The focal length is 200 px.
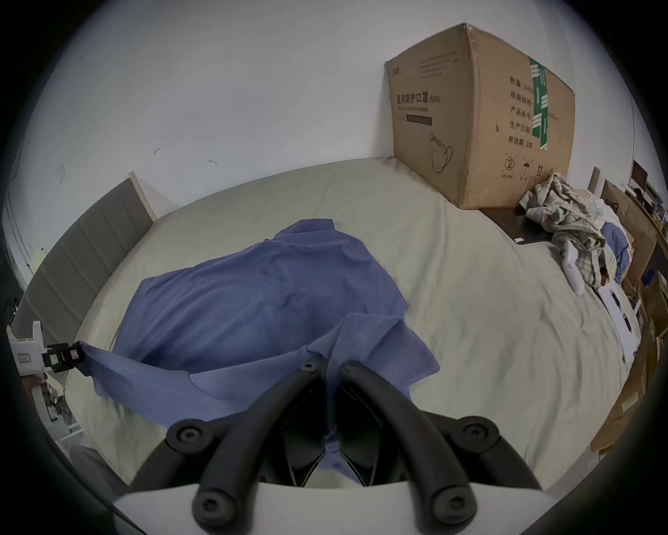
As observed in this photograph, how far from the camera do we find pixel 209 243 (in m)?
0.50

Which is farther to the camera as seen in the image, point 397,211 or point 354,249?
point 397,211

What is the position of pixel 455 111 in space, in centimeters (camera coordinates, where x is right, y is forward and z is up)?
(30.4, 33.1, 39.2)

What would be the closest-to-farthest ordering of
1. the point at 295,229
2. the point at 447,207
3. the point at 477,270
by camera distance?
1. the point at 477,270
2. the point at 295,229
3. the point at 447,207

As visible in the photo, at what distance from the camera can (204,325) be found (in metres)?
0.28

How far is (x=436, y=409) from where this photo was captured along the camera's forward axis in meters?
0.17

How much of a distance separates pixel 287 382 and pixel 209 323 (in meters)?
0.29

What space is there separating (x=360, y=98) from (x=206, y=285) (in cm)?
96.7

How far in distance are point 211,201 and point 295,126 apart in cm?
54.0

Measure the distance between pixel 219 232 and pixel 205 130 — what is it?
673 mm

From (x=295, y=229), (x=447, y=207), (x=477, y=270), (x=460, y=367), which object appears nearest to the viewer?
(x=460, y=367)

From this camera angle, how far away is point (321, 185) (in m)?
0.65

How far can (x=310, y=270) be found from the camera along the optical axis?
332 mm

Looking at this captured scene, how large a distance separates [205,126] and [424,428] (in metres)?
1.20

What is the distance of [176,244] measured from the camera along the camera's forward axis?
1.798ft

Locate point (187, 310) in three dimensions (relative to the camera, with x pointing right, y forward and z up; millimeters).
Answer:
(-287, 313, -83)

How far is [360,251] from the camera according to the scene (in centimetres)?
34.6

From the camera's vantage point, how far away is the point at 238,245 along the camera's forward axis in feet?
1.50

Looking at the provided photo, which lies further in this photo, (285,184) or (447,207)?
(285,184)

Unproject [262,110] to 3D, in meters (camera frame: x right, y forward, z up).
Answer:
(-0.335, 0.690, 0.733)

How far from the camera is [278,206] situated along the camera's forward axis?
1.898 ft

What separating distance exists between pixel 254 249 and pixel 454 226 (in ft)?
1.43

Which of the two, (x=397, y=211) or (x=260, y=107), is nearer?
(x=397, y=211)
